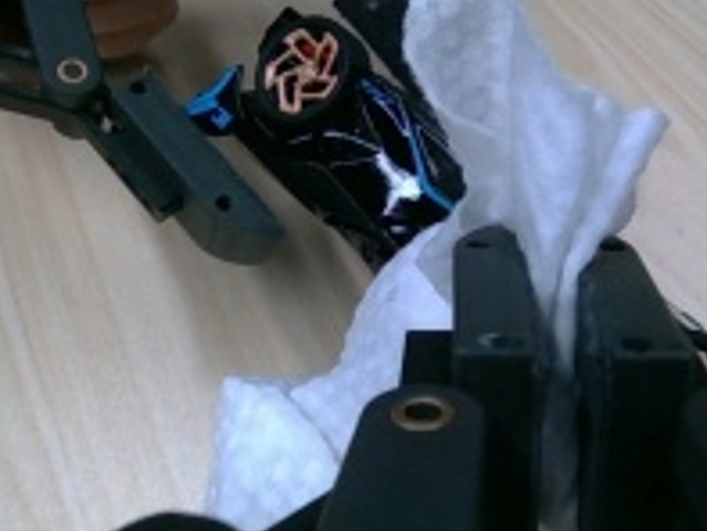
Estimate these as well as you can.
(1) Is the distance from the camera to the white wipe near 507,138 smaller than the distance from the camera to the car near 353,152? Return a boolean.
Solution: True
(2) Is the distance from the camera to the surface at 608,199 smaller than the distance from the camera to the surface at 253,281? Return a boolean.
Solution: True
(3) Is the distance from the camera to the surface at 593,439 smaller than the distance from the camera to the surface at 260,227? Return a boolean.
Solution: True
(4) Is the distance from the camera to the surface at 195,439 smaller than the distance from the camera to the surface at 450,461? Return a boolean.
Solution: False
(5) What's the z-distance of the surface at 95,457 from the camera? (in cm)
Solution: The surface at 95,457 sits about 18.4 cm away.
